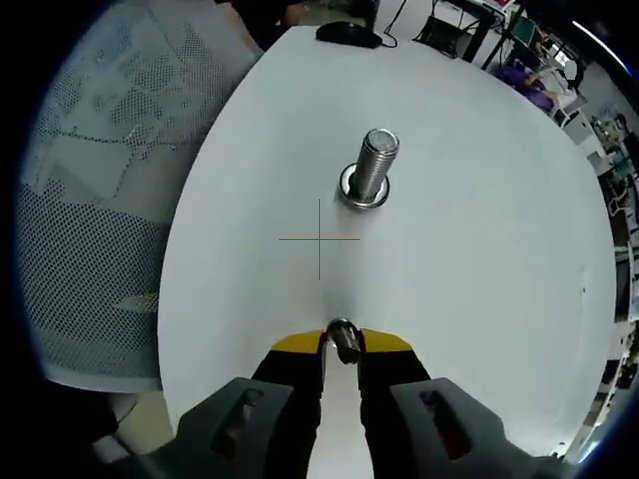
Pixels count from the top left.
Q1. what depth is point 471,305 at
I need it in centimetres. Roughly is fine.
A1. 14

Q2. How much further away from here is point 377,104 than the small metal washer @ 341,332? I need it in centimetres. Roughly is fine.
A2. 8

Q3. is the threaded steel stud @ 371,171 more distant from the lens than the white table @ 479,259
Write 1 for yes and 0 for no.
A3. 0

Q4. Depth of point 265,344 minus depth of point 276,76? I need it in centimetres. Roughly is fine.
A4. -7

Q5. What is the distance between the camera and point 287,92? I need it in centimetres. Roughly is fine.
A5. 19

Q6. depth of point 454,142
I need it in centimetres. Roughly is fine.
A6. 19

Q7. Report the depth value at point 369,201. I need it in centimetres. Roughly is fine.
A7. 14

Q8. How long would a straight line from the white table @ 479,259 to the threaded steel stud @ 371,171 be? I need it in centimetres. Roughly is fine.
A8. 13

